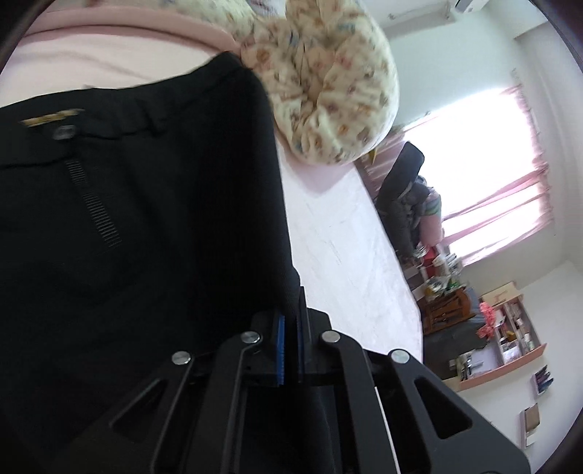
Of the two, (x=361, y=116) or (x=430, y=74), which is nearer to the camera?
(x=361, y=116)

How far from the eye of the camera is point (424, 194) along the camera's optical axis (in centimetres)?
131.6

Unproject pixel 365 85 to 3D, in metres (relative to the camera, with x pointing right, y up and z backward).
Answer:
(0.158, 0.324, -0.377)

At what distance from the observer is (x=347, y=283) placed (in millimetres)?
474

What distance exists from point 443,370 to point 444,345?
25.19 inches

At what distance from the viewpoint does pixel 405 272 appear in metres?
1.982

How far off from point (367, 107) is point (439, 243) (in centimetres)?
232.4

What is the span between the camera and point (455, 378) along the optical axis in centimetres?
155.8

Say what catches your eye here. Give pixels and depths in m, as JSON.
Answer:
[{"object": "rolled patterned quilt", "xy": [328, 102], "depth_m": 0.416}, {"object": "pink bed sheet", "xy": [339, 255], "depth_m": 0.493}]

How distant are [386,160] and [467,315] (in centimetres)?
167.7

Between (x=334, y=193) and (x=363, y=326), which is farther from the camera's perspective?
(x=334, y=193)

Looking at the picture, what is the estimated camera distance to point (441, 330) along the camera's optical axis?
59.61 inches

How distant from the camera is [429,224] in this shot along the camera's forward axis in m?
1.470

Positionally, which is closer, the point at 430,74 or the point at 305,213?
the point at 305,213

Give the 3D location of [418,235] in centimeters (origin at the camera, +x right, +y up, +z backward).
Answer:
(100.1, 1.5, -156.4)

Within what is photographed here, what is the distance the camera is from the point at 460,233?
201.2 centimetres

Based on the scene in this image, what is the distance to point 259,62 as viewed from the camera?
1.332 ft

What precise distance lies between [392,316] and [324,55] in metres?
0.828
